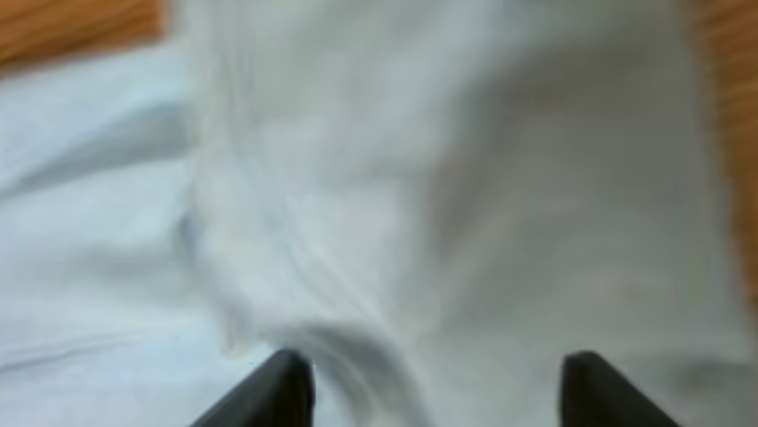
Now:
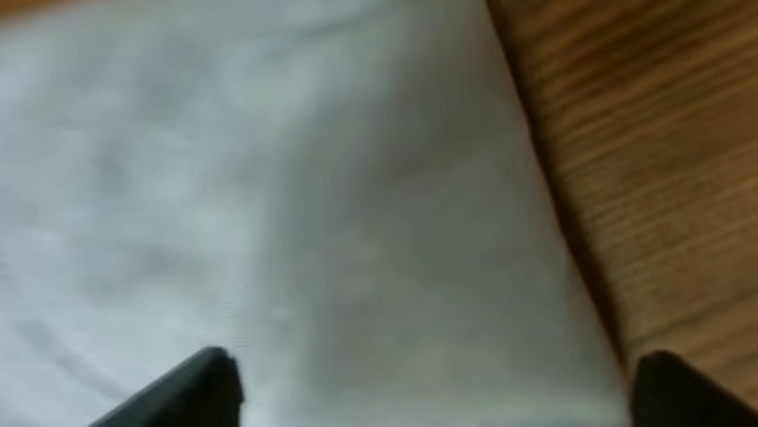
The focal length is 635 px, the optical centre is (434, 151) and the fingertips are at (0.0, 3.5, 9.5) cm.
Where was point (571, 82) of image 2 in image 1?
[720, 67]
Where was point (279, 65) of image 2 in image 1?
[507, 14]
